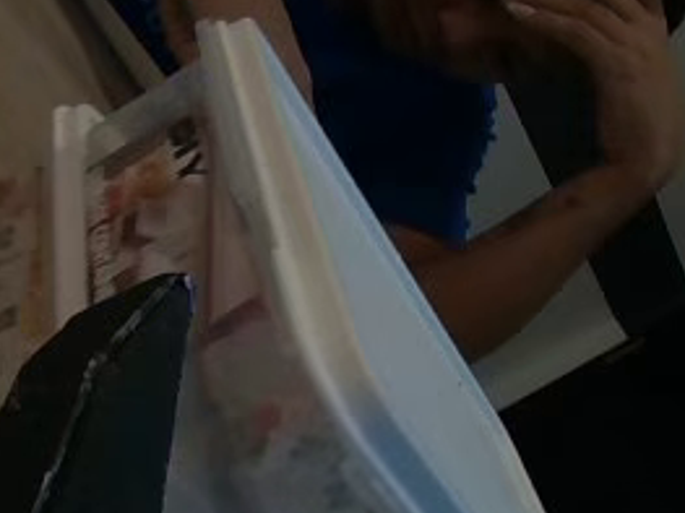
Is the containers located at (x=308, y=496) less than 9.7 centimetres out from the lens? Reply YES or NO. NO.
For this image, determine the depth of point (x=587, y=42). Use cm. Roughly 63.7 centimetres.
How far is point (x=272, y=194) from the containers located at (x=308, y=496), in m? Roughly 0.059 metres.
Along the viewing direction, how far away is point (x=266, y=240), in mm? Roughly 188 millimetres.
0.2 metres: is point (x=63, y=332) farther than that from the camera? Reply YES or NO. NO.
